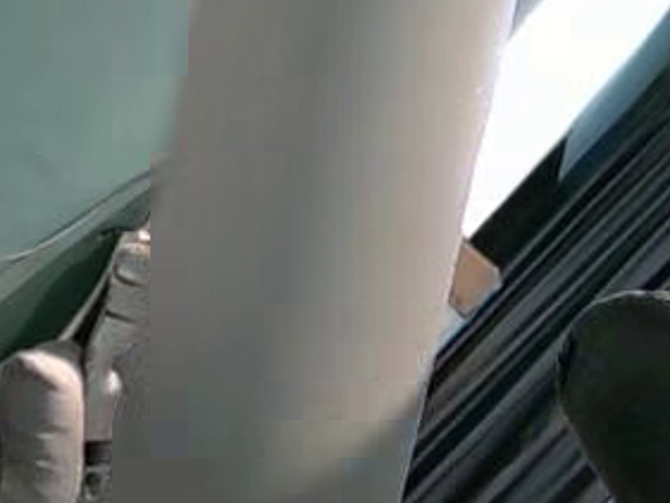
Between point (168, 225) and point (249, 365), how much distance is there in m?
0.016

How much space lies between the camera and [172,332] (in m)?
0.093

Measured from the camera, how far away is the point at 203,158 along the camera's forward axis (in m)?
0.092

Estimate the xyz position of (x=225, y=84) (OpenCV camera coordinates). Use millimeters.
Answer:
(-10, -16, 91)

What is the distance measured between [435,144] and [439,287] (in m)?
0.015

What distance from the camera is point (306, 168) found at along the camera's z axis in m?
0.091

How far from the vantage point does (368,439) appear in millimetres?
96

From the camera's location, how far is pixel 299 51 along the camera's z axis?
0.090 meters

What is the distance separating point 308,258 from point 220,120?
16mm

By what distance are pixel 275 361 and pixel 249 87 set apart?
2.6cm

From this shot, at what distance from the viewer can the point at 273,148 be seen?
91 millimetres

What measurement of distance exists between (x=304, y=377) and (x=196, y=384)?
0.41 inches

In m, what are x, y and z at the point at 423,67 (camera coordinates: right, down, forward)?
(0.008, -0.017, 0.093)

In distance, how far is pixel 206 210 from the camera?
9.2 centimetres

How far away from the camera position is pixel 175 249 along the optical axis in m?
0.093

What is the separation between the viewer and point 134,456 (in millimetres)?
94

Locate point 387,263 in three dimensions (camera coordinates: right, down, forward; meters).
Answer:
(0.005, 0.001, 0.096)
